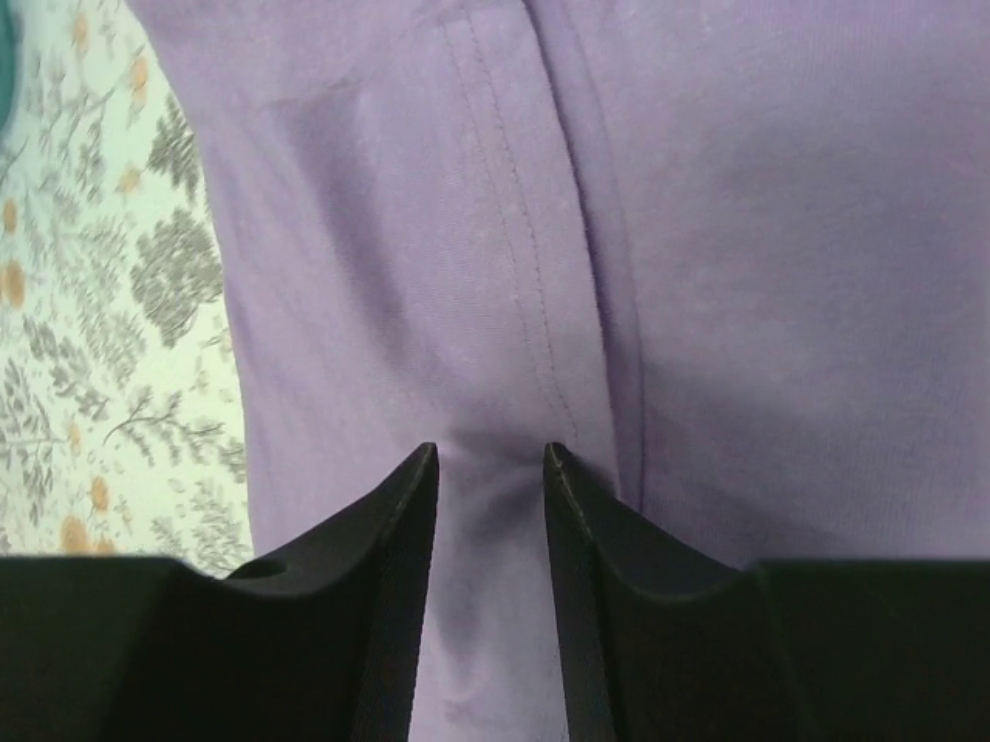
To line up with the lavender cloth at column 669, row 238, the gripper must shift right.
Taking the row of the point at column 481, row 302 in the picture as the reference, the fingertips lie below it.
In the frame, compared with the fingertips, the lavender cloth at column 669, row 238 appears higher.
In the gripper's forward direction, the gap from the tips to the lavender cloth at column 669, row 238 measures 2.4 cm.
